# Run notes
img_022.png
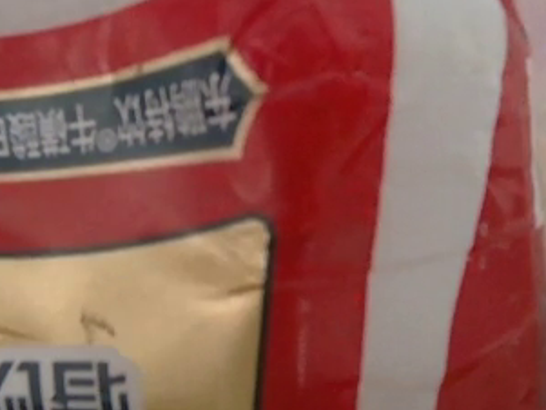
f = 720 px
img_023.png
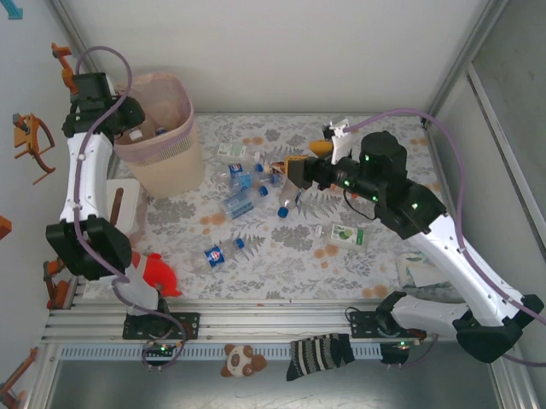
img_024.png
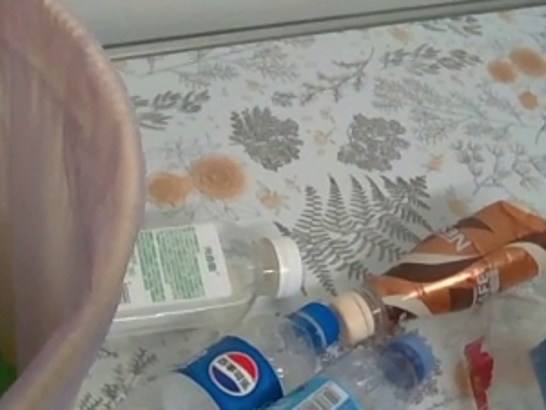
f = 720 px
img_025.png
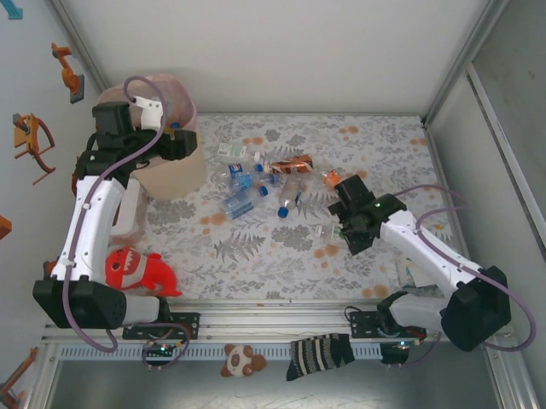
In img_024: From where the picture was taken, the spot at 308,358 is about 42.9 cm away.
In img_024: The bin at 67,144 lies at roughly 17.7 cm from the camera.
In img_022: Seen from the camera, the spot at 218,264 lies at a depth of 5.2 cm.
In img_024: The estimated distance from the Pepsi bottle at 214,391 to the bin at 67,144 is 22.8 cm.
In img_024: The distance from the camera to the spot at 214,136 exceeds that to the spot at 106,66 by 39.0 cm.
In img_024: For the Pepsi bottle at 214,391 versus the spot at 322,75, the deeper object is the spot at 322,75.
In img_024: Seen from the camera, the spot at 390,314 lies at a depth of 46.4 cm.
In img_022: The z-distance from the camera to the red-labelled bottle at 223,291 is 5.1 cm.
